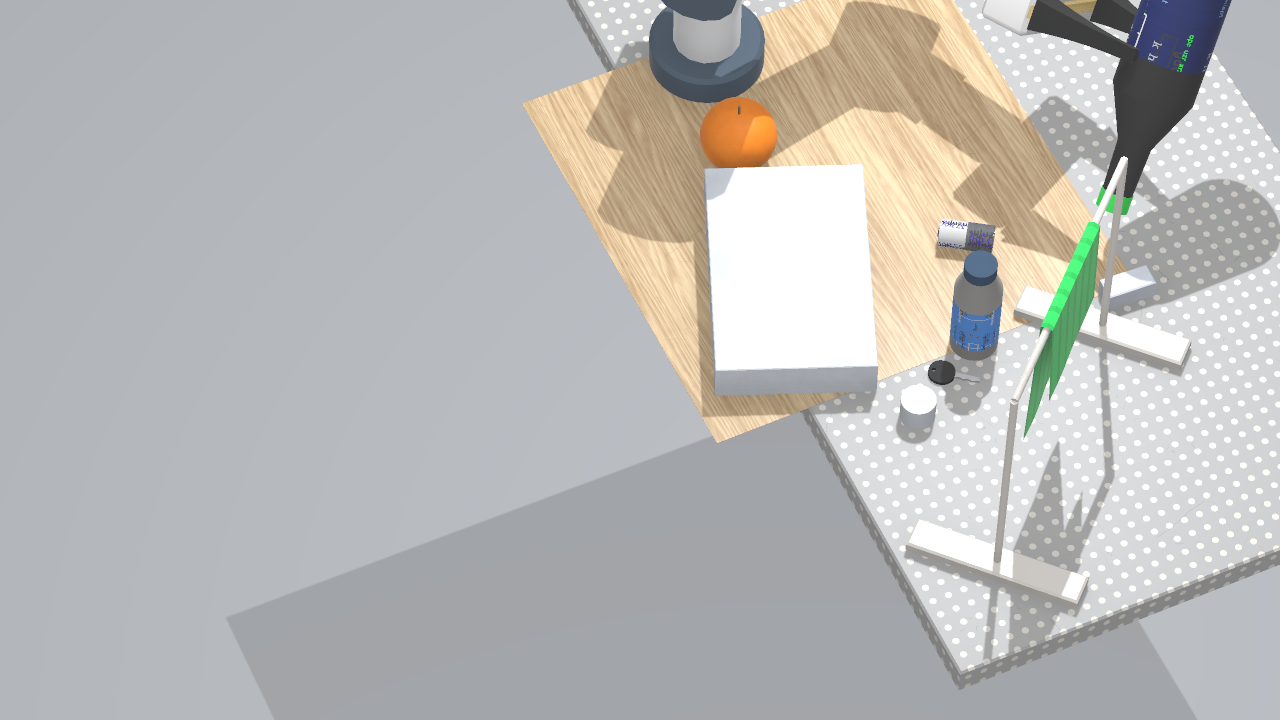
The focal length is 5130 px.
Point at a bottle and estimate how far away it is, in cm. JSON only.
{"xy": [1160, 79], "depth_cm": 456.3}
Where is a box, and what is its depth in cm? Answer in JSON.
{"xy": [790, 280], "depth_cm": 463.7}
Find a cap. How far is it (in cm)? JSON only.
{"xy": [918, 407], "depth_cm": 457.6}
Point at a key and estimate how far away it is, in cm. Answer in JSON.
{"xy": [947, 373], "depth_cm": 462.4}
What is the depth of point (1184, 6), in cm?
453.8
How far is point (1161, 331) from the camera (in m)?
4.64
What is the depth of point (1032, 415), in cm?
447.8
